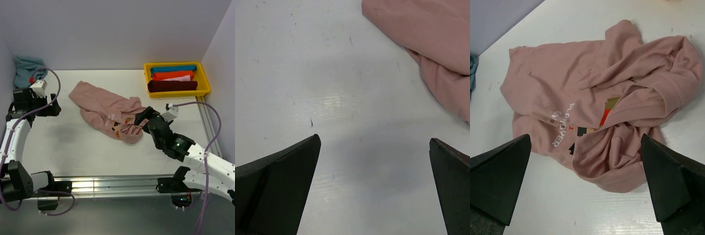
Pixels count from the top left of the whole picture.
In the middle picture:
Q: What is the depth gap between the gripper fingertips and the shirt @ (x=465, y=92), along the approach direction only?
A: approximately 14 cm
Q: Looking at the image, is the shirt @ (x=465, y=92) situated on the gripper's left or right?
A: right
